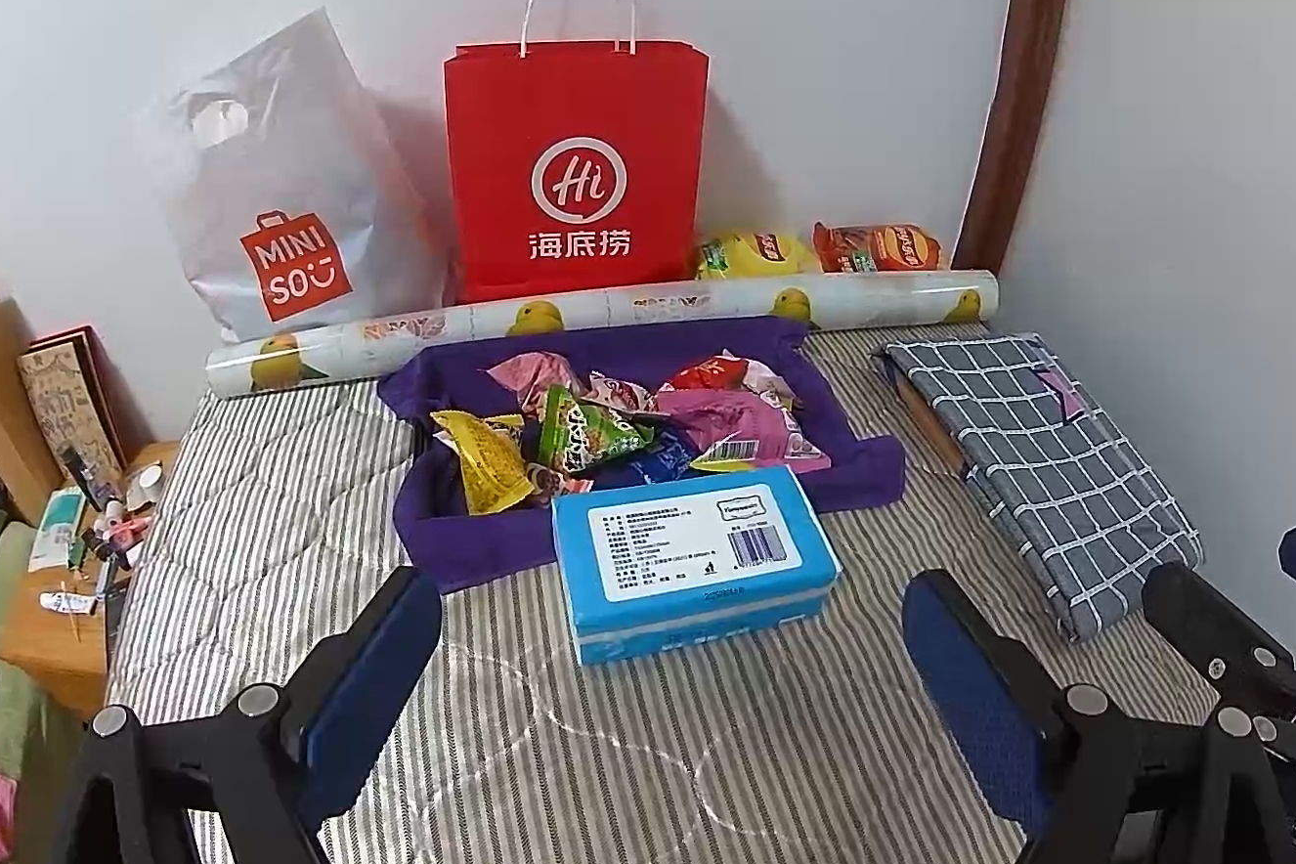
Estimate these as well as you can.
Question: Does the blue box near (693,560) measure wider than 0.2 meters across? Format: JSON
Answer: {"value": false}

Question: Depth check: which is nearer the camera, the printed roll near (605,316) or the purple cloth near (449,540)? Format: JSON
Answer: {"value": "purple cloth"}

